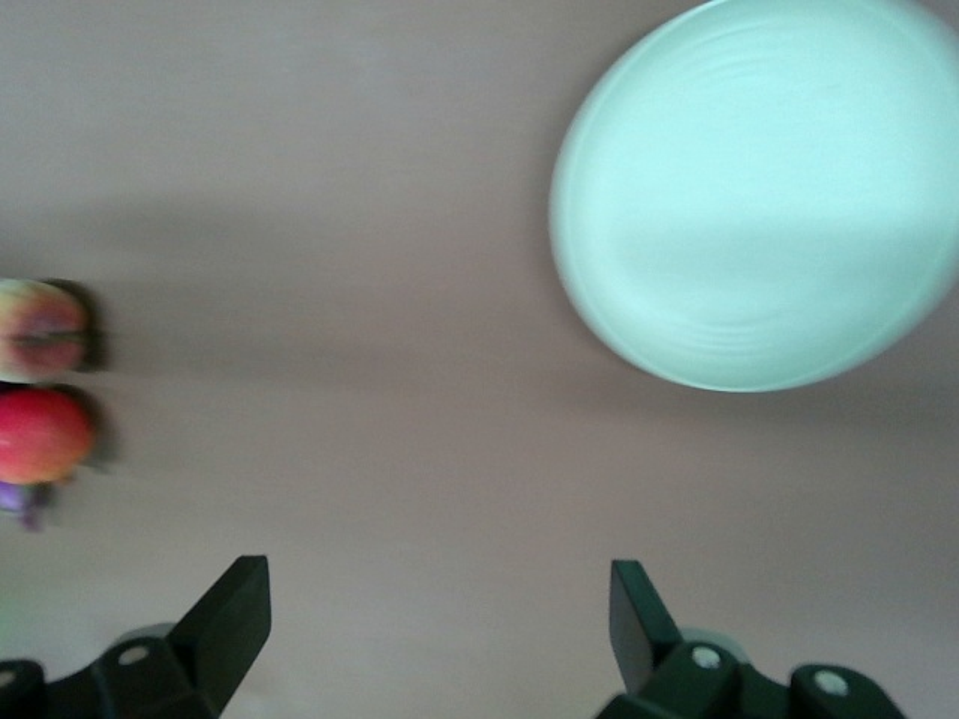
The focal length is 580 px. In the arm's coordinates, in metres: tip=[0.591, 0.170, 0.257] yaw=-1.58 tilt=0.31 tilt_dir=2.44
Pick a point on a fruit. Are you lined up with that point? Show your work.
Fruit: at (41, 318)
Going straight down, the gripper lands at: (539, 320)
Gap right in the image: about -0.366 m
Gap up in the image: about -0.002 m
Image right, in the arm's axes = (cos(yaw), sin(yaw)) = (cos(-1.58), sin(-1.58)) = (-0.009, -1.000)
Image up, in the arm's axes = (-sin(yaw), cos(yaw)) = (1.000, -0.009)
Move = gap right * image right + gap up * image up = -0.366 * (-0.009, -1.000) + (-0.002) * (1.000, -0.009) = (0.001, 0.366) m
Target = tip + move = (0.591, 0.170) + (0.001, 0.366) = (0.592, 0.536) m
Distance to move = sqrt(0.001^2 + 0.366^2) = 0.366 m
Lined up (within 0.02 m)? 0.366 >= 0.02, so no
